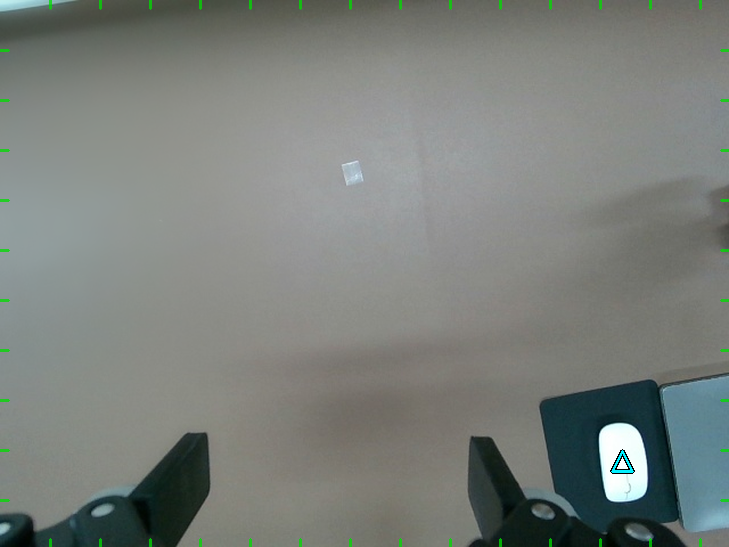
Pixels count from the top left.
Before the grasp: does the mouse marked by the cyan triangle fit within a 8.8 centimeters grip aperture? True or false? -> True
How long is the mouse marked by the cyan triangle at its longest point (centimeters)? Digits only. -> 11.2
